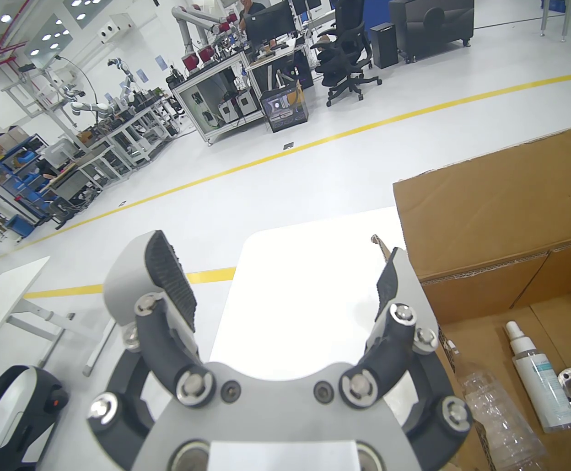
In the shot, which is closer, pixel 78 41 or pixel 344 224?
pixel 344 224

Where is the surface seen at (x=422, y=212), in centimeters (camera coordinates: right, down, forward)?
(15.1, -2.5, 24.1)

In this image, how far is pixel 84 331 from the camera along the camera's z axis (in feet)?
4.361

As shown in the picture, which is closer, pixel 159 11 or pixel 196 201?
pixel 196 201

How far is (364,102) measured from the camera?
240.0 centimetres

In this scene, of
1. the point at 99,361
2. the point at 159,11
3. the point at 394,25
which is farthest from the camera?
the point at 159,11

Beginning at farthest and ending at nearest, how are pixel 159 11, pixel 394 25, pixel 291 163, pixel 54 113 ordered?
pixel 159 11, pixel 54 113, pixel 394 25, pixel 291 163

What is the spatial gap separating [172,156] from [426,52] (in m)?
4.075

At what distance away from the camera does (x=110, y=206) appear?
334.4cm

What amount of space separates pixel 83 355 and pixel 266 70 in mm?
3336

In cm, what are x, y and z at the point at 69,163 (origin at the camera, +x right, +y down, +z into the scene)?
(-447.4, -150.6, 415.4)

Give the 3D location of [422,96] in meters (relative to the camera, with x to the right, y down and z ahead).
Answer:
(1.319, -1.345, 2.065)

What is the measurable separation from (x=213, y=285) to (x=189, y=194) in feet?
4.845

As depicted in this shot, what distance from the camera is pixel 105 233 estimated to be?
8.734ft

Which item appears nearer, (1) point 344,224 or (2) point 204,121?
(1) point 344,224

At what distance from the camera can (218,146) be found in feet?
10.499

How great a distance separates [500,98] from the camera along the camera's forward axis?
1648 mm

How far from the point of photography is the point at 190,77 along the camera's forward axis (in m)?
2.794

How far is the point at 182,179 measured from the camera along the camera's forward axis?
9.420 ft

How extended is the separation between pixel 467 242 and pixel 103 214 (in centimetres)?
426.1

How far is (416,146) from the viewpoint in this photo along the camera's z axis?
1.623 meters

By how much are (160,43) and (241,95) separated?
470.4 centimetres

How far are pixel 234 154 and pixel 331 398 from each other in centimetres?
298.8
